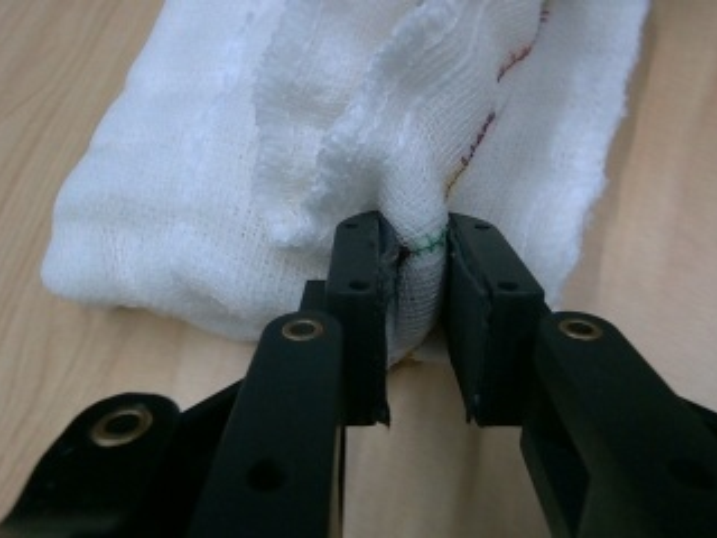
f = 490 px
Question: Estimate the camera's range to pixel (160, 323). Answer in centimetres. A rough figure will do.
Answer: Depth: 13 centimetres.

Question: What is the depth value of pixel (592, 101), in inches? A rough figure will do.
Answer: 5 inches, roughly.

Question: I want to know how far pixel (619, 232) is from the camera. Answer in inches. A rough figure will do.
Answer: Around 4 inches.

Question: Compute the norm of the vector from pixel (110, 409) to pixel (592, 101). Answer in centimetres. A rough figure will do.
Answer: Just about 12 centimetres.

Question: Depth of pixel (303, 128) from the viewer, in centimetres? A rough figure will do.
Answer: Approximately 11 centimetres.

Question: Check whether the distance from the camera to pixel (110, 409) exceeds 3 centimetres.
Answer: yep

